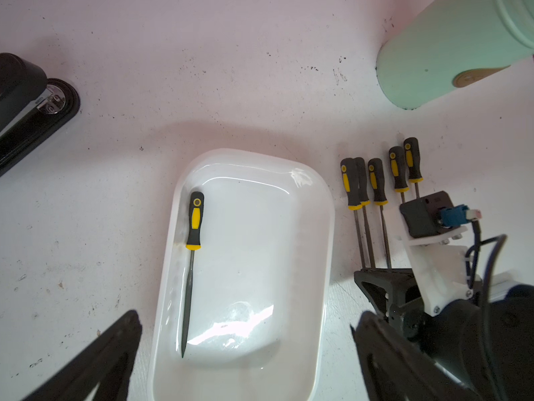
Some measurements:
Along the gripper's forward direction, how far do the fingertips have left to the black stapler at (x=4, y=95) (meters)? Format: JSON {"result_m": 0.136}
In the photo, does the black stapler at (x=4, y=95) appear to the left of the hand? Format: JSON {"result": true}
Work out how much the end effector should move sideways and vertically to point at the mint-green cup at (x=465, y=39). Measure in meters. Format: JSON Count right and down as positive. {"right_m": 0.228, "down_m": -0.120}
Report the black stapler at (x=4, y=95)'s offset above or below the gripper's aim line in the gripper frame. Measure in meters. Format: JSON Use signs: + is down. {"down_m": -0.075}
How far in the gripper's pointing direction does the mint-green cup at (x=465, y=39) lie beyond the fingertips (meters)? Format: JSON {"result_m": 0.215}
